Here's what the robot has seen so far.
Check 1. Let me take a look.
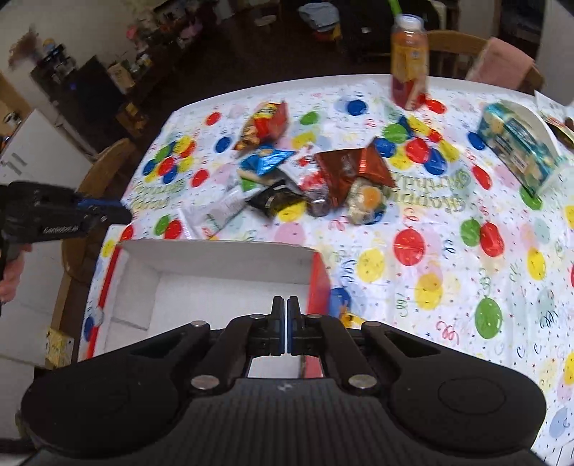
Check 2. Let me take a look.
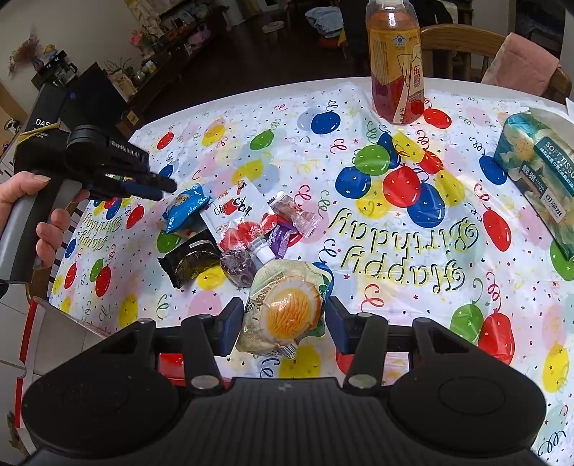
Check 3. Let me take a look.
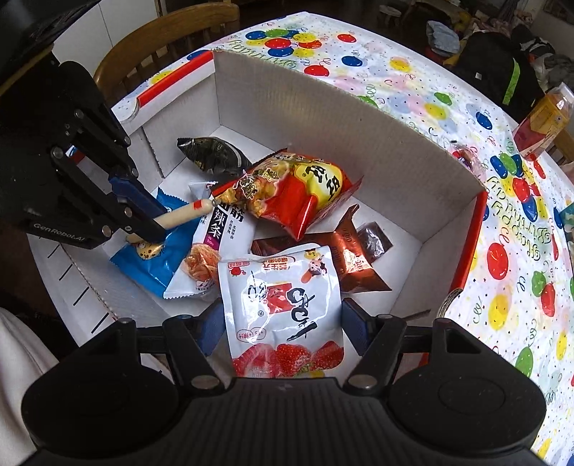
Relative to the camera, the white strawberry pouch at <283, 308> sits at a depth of 14 centimeters.
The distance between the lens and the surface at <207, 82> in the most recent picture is 23 centimeters.
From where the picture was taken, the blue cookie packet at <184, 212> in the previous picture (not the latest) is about 30 centimeters away.
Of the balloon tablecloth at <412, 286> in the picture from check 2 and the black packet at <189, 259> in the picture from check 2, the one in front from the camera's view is the balloon tablecloth.
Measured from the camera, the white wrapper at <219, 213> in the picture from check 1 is 41 centimeters away.
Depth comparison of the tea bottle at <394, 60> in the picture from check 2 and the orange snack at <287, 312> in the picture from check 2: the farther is the tea bottle.
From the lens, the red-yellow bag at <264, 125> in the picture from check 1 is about 42 centimeters away.
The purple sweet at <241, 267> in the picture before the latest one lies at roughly 25 centimeters from the camera.
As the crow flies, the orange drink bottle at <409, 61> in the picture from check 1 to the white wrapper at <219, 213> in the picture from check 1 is 41 centimeters.
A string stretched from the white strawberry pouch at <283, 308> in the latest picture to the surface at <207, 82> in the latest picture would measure 23 centimeters.
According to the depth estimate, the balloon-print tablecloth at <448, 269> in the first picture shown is 30 centimeters from the camera.
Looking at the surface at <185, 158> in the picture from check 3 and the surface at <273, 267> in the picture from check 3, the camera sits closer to the surface at <273, 267> in the picture from check 3.
